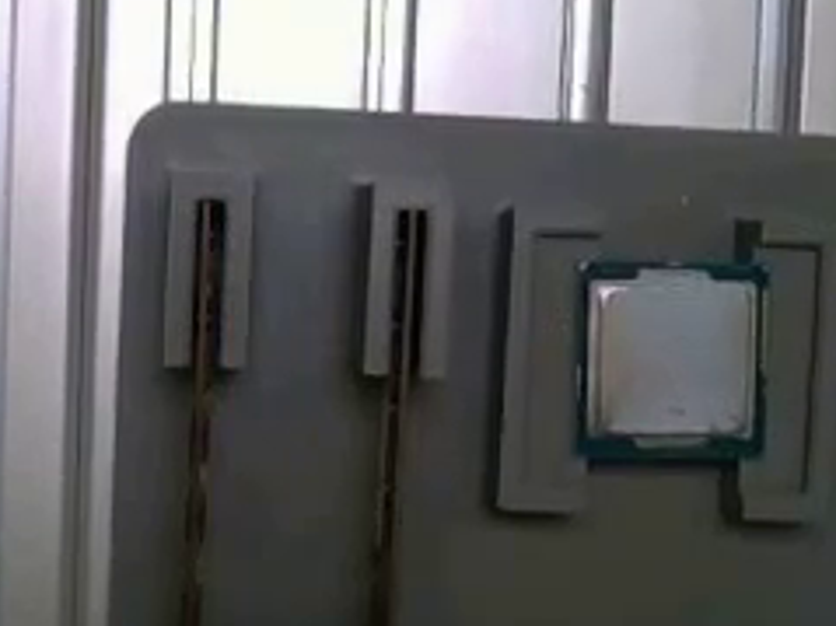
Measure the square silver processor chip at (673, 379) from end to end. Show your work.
Physical span ≈ 3.4 cm
Endpoints: (673, 267), (673, 445)
Apparent span = 445 - 267 = 178 px
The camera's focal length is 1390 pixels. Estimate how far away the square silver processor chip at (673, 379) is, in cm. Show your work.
Depth = focal length × physical span / apparent span = 1390 × 3.4 / 178 = 26.6 cm
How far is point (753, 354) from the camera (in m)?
0.261
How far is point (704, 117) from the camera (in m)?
0.276
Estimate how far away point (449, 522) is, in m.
0.272
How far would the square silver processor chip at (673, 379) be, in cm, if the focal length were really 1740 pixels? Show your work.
Depth = focal length × physical span / apparent span = 1740 × 3.4 / 178 = 33.2 cm
